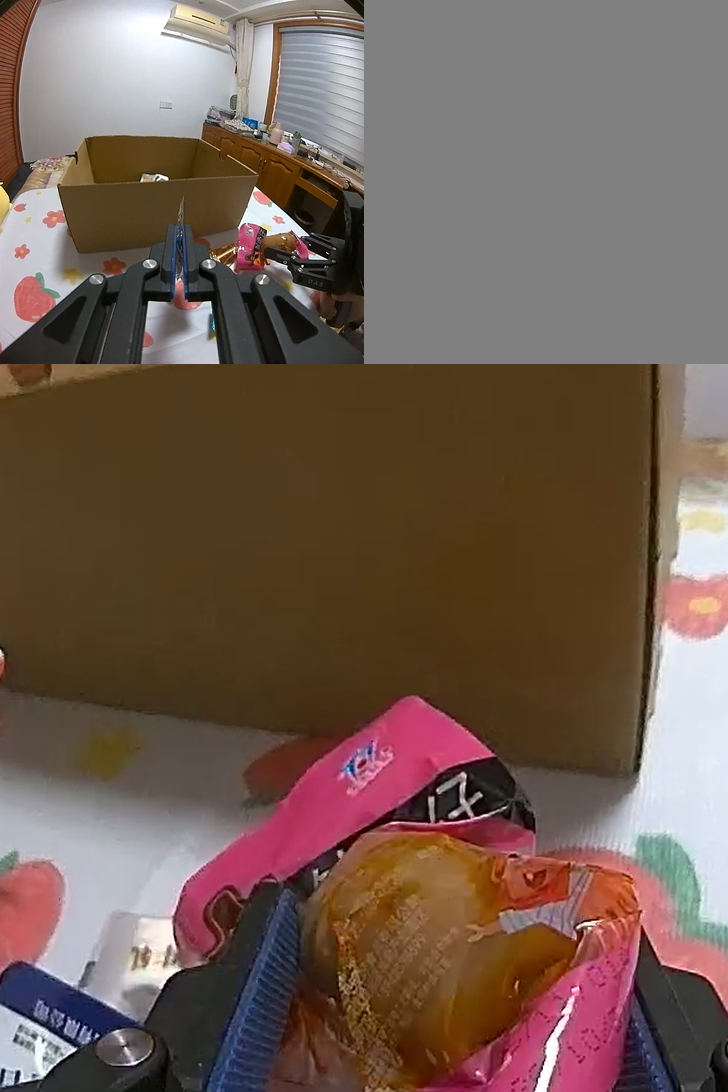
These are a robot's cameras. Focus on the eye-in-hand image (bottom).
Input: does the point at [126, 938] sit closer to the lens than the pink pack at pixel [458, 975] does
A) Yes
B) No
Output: B
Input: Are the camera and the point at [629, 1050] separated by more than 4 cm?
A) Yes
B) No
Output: A
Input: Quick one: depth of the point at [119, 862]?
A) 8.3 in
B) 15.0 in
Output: A
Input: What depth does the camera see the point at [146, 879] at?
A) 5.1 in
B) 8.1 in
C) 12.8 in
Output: B
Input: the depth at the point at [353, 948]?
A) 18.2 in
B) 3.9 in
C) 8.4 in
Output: B
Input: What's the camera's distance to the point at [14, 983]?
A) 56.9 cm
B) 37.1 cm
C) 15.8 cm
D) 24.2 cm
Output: C
